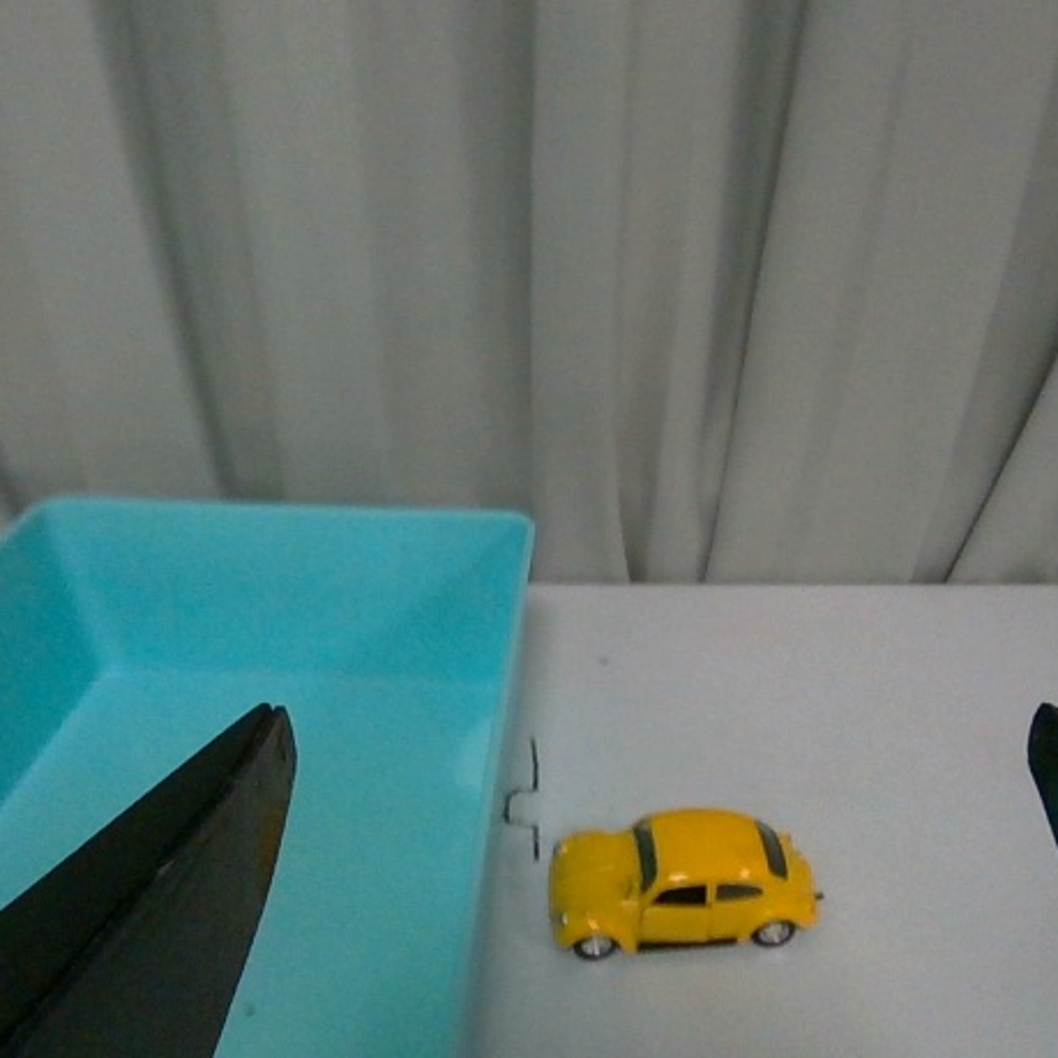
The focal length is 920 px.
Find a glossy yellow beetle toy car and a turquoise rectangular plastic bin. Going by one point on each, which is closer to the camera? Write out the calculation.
Glossy yellow beetle toy car: pixel (692, 874), depth: about 34.5 cm
Turquoise rectangular plastic bin: pixel (118, 630), depth: about 47.8 cm
Comparison: 34.5 < 47.8
Answer: glossy yellow beetle toy car
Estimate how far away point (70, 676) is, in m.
0.459
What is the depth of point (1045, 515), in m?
0.541
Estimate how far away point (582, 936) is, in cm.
34.8
